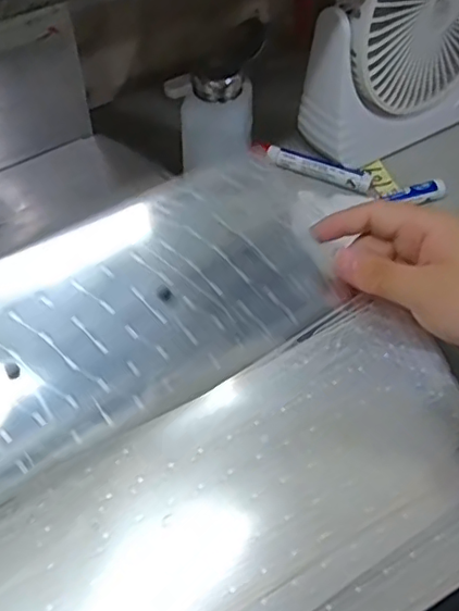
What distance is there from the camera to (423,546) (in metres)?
0.325

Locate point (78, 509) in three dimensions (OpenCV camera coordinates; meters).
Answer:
(-0.081, 0.110, 0.321)

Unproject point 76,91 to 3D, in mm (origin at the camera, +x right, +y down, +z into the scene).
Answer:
(-127, -176, 517)

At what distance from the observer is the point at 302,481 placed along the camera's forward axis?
337mm

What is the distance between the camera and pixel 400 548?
0.321m

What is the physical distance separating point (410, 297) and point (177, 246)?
13.9cm

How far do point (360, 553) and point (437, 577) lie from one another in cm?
4.4

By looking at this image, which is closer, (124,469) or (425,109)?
(124,469)

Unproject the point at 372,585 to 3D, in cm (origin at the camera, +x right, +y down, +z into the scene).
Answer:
(7.5, 14.7, 30.9)

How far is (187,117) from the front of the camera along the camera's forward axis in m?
0.501

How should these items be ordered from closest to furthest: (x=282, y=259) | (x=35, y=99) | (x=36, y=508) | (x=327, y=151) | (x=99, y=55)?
(x=36, y=508), (x=282, y=259), (x=35, y=99), (x=327, y=151), (x=99, y=55)

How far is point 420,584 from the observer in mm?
313

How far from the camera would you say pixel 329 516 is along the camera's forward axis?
12.83 inches

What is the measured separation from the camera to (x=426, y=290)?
13.44 inches

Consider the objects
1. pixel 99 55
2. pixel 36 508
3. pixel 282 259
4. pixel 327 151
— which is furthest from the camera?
pixel 99 55

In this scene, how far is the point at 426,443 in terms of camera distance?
1.195 feet

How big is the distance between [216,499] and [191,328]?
98mm

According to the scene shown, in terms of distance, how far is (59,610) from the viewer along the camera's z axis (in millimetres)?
291

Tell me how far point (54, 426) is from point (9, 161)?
27.5 centimetres

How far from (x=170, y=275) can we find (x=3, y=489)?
5.80 inches

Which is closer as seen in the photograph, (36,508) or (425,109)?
(36,508)

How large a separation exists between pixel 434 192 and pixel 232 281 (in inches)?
10.26

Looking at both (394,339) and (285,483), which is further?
(394,339)
